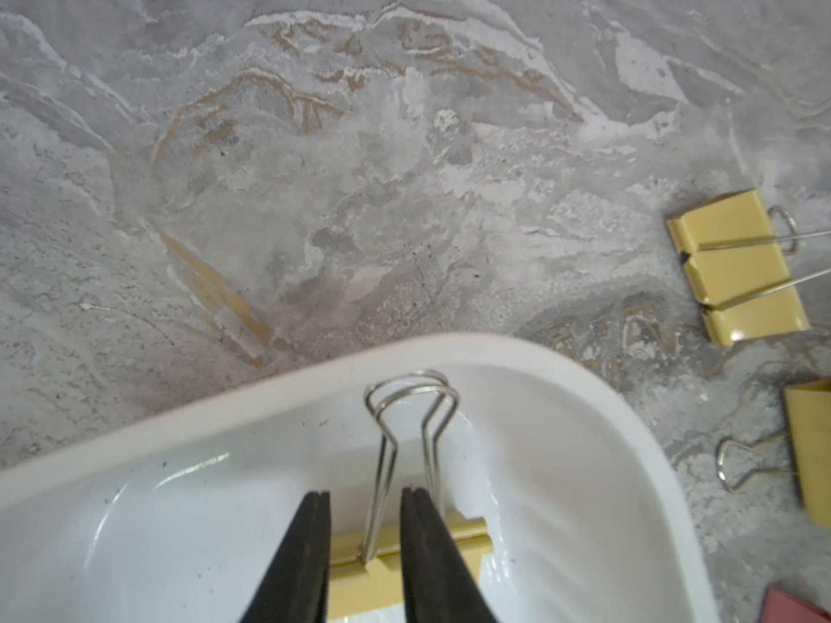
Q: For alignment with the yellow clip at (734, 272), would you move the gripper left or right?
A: Right.
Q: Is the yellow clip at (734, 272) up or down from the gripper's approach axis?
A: Up.
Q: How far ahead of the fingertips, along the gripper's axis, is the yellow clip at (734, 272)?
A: Roughly 6.8 cm.
